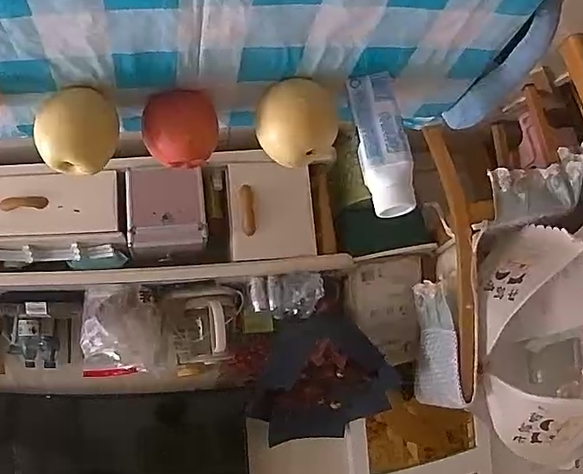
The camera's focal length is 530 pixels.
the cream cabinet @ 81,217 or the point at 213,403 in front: The cream cabinet @ 81,217.
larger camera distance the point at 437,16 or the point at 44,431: The point at 44,431.
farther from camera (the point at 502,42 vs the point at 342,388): The point at 342,388.
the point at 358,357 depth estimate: 5 feet.
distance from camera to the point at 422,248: 5 feet.
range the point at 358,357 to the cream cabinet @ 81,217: 3 feet.
